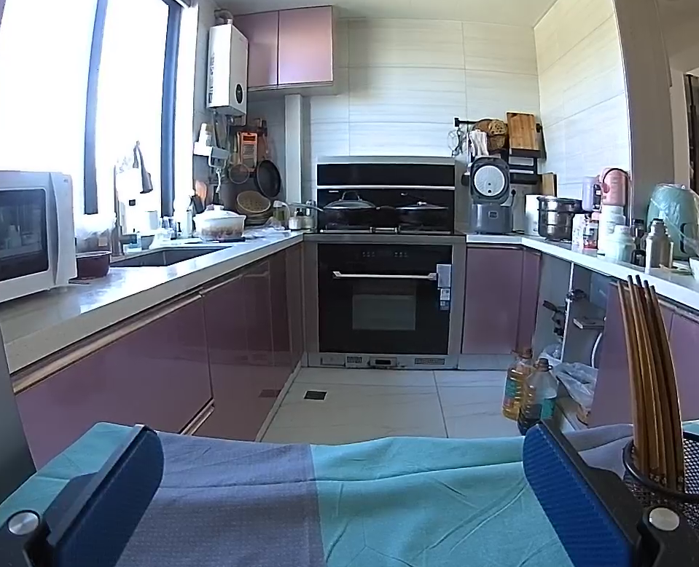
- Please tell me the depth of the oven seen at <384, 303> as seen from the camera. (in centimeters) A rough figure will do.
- It's roughly 257 cm from the lens.
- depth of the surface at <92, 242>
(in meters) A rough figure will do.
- 1.35 m, roughly.
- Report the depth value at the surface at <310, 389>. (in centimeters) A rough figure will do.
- Depth: 234 cm.
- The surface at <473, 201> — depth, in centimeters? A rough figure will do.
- 274 cm.
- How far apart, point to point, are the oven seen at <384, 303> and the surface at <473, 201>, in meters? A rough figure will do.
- approx 0.88 m
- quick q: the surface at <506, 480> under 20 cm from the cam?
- No.
